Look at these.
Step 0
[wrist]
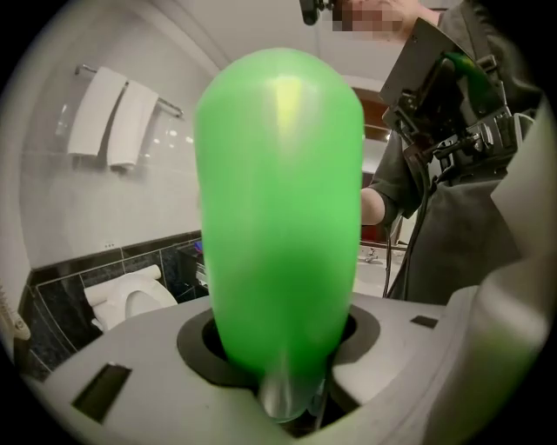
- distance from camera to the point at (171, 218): 68.5 cm
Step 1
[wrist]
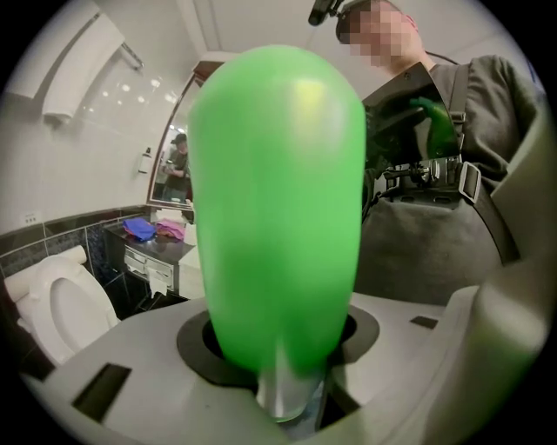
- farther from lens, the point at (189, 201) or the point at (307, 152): the point at (189, 201)
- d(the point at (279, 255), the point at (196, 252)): 73.1 cm
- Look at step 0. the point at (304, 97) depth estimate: 3.8 cm
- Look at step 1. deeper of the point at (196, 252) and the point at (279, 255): the point at (196, 252)
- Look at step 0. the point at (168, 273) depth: 67.1 cm
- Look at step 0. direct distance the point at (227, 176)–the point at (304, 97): 4.1 cm
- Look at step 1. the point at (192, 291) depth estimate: 52.9 cm
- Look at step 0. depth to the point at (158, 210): 59.9 cm
